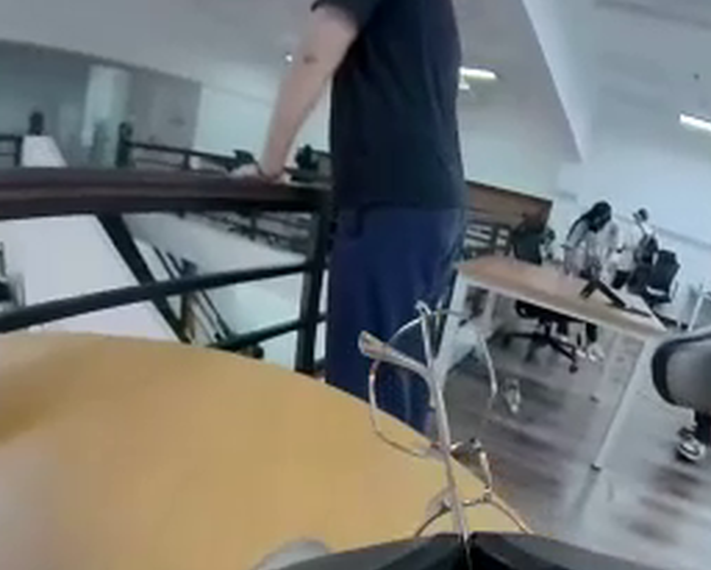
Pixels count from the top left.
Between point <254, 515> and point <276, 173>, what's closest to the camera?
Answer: Comparing point <254, 515> and point <276, 173>, the smaller distance from the camera belongs to point <254, 515>.
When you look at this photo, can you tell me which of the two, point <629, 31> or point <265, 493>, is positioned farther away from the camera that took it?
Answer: Checking point <629, 31> against point <265, 493>, the farther from the camera turns out to be point <629, 31>.
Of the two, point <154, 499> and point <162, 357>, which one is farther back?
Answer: Out of point <154, 499> and point <162, 357>, the one further from the camera is point <162, 357>.
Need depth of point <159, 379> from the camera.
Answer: From where the picture was taken, point <159, 379> is about 55.9cm away.
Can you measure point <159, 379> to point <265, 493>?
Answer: The vector from point <159, 379> to point <265, 493> has a length of 25.5cm.
